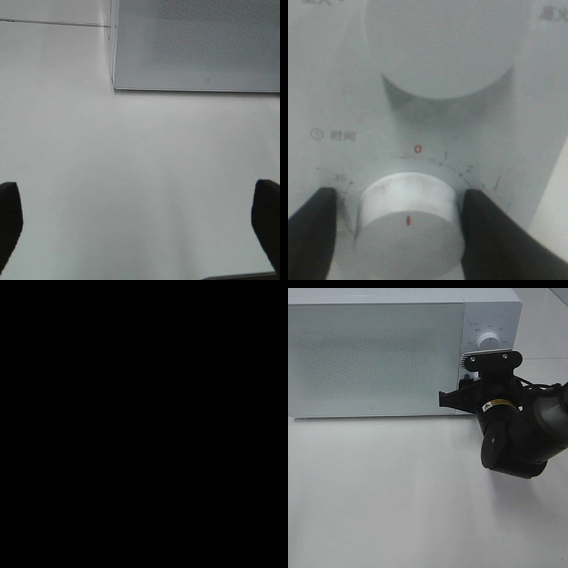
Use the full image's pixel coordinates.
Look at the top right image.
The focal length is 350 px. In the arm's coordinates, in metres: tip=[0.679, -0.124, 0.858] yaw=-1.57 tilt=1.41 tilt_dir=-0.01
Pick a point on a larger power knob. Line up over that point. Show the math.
Larger power knob: pixel (447, 26)
Where the gripper would land: (399, 212)
Offset right in the image ~ 0.003 m
Offset up in the image ~ -0.013 m (measured in the arm's xy plane; from this camera angle, the point appears above the landing spot)
Image right, in the arm's axes = (cos(yaw), sin(yaw)) = (cos(-1.57), sin(-1.57)) = (0.001, -1.000)
Image up, in the arm's axes = (-sin(yaw), cos(yaw)) = (1.000, 0.001)
Move = offset right * image right + offset up * image up = 0.003 * (0.001, -1.000) + (-0.013) * (1.000, 0.001) = (-0.013, -0.003) m
Goal = tip + move = (0.679, -0.124) + (-0.013, -0.003) = (0.666, -0.127) m
Distance to move = sqrt((-0.013)**2 + (-0.003)**2) = 0.013 m
Lined up to begin with (within 0.02 m)? 0.013 < 0.02, so yes
